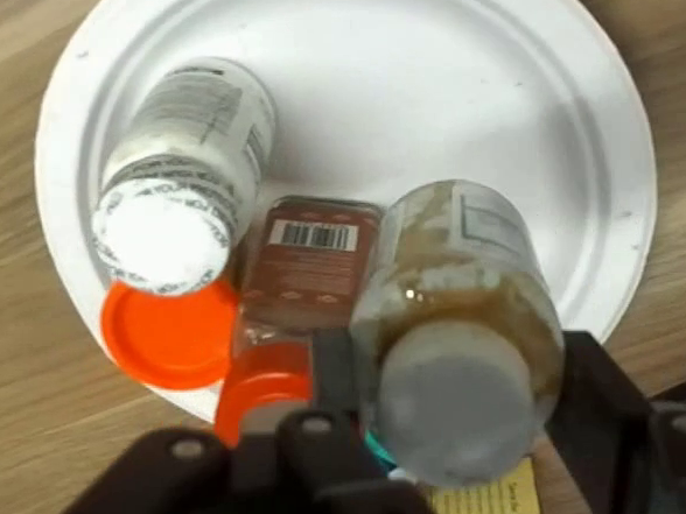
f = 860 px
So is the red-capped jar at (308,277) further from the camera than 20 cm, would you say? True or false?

True

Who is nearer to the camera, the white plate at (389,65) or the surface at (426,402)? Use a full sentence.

When the white plate at (389,65) and the surface at (426,402) are compared by distance to the camera, the closer is the surface at (426,402).

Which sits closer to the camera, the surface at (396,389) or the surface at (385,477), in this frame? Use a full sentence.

In the depth comparison of the surface at (396,389) and the surface at (385,477), the closer one is the surface at (385,477).

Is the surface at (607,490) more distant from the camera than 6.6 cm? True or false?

True

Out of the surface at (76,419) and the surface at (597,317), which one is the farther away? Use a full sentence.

Comparing the surface at (597,317) and the surface at (76,419), the more distant object is the surface at (76,419).

